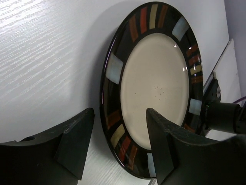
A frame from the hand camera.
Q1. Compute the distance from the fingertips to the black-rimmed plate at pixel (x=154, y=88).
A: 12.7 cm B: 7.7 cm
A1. B

